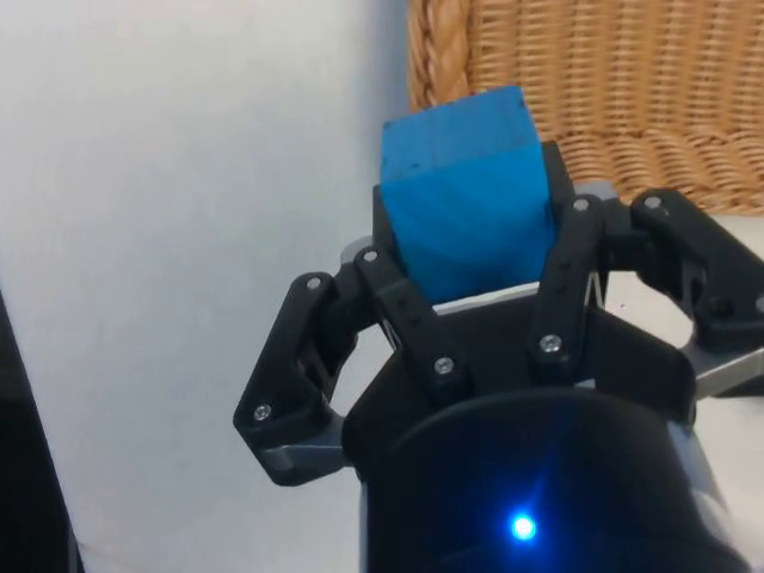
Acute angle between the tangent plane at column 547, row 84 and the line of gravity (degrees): 86
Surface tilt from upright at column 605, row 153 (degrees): 47
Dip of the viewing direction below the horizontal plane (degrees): 62
